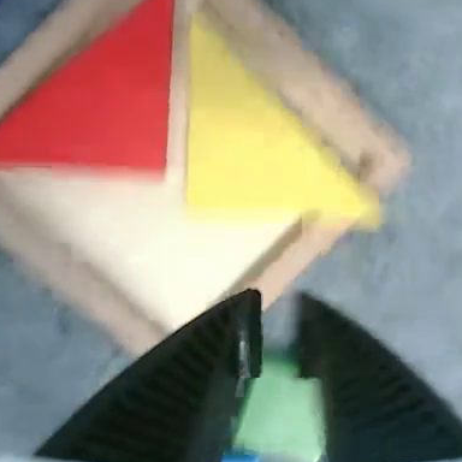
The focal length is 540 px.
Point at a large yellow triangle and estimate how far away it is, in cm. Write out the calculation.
Location: (253, 144)
Edge pixels: (187, 214), (294, 113)
Apparent size = sqrt((294 - 187)**2 + (214 - 113)**2) = 147 px
Actual size ~ 5.3 cm
Distance from the camera = focal length * actual size / apparent size = 540 * 5.3 / 147 = 19.5 cm
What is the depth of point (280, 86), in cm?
19.2
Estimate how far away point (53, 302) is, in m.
0.200
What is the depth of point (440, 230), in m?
0.207
